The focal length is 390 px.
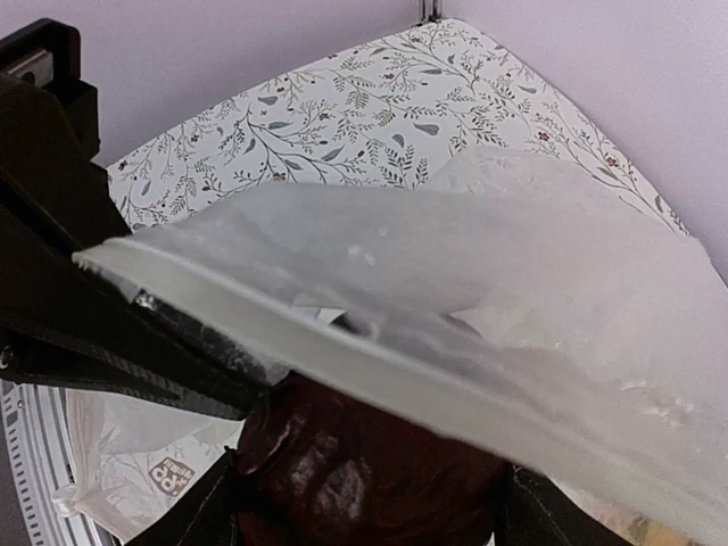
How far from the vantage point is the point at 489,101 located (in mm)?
450

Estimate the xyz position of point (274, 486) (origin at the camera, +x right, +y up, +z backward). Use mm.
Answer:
(-20, -48, -75)

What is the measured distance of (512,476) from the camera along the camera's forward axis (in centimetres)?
7.7

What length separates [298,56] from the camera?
0.563 meters

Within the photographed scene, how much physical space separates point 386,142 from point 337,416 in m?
0.396

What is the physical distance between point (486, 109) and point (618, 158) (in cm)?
17.9

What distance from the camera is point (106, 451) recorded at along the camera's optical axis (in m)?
0.301

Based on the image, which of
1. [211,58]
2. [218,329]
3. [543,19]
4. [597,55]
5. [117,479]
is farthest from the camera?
[211,58]

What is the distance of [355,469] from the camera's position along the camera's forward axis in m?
0.075

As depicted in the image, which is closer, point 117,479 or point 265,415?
point 265,415

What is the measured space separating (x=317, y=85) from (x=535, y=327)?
1.353 ft

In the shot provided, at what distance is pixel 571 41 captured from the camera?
38.6cm

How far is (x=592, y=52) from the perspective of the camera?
14.47 inches

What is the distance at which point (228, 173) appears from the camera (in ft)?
1.439

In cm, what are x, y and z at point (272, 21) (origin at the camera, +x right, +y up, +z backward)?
(-14.1, 37.5, -48.9)

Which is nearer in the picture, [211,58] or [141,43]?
[141,43]

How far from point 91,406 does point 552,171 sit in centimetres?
56.7

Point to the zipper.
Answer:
(341,340)
